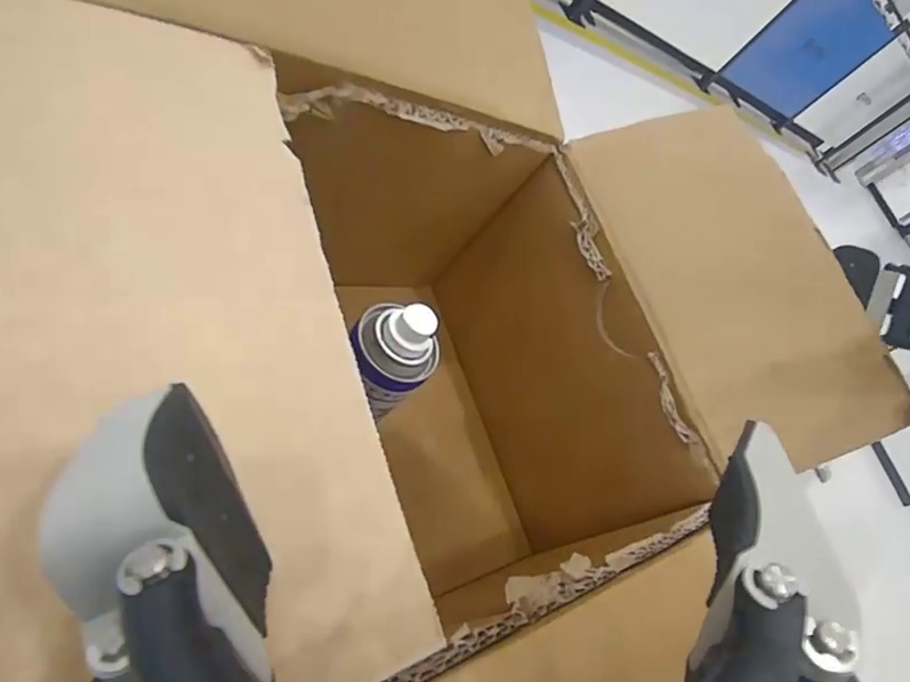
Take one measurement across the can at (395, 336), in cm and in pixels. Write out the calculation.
Real size ≈ 4.6 cm
Edge pixels: (384, 301), (413, 390)
Size in pixels = √((413 - 384)² + (390 - 301)²) = 94 px
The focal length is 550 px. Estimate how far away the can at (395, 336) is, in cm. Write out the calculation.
Distance = focal length × real size / size in pixels = 550 × 4.6 / 94 = 26.9 cm
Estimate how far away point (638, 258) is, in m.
0.31
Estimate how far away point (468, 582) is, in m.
0.35
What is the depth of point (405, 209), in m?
0.33
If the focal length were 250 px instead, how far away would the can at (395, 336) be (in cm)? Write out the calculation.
Distance = focal length × real size / size in pixels = 250 × 4.6 / 94 = 12.2 cm
